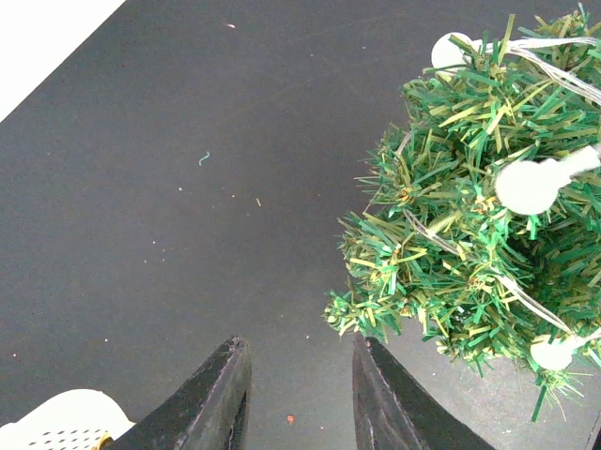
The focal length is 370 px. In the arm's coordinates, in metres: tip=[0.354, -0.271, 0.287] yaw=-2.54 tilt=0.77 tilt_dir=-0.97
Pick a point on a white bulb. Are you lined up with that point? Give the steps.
White bulb: at (554, 356)
Going straight down, the gripper lands at: (305, 353)
Error right in the image ≈ 0.111 m
Error up in the image ≈ -0.001 m
Image right, in the arm's axes = (cos(yaw), sin(yaw)) = (cos(-2.54), sin(-2.54)) = (-0.824, -0.566)
Image up, in the arm's axes = (-sin(yaw), cos(yaw)) = (0.566, -0.824)
Move = error right * image right + error up * image up = 0.111 * (-0.824, -0.566) + (-0.001) * (0.566, -0.824) = (-0.092, -0.062) m
New position = tip + move = (0.354, -0.271) + (-0.092, -0.062) = (0.262, -0.333) m
Distance to move = sqrt((-0.092)^2 + (-0.062)^2) = 0.111 m
Lined up (within 0.02 m)? 0.111 >= 0.02, so no
